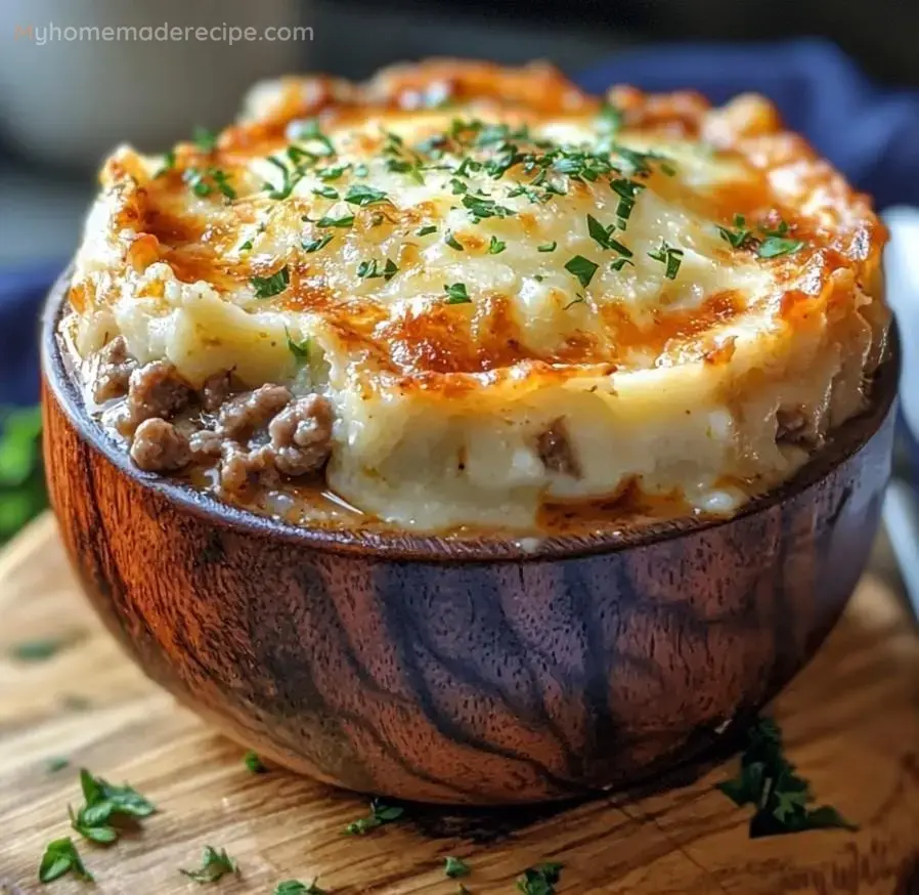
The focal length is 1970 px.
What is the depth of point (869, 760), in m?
0.351
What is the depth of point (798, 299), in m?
0.310
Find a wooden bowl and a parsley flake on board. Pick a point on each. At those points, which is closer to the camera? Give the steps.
Wooden bowl: pixel (461, 619), depth ≈ 29.5 cm
Parsley flake on board: pixel (776, 789), depth ≈ 33.8 cm
Comparison: 29.5 < 33.8
Answer: wooden bowl
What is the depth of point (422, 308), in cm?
30.7
